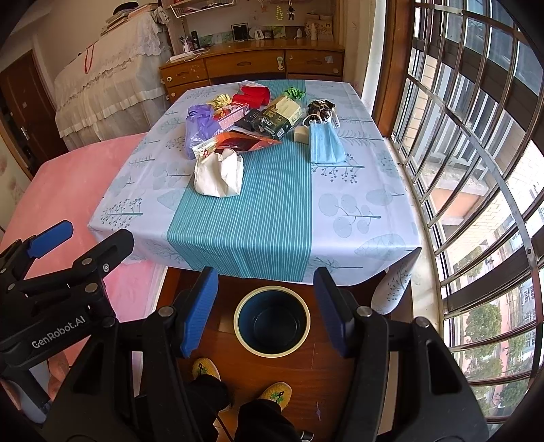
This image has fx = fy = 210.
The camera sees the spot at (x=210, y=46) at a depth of 119 centimeters.
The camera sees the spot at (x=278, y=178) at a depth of 37 centimeters.
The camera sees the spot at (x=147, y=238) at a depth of 33 centimeters.
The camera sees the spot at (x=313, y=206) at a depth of 33 centimeters.
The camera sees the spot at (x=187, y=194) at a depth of 36 centimeters.
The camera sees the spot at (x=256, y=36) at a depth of 113 centimeters.
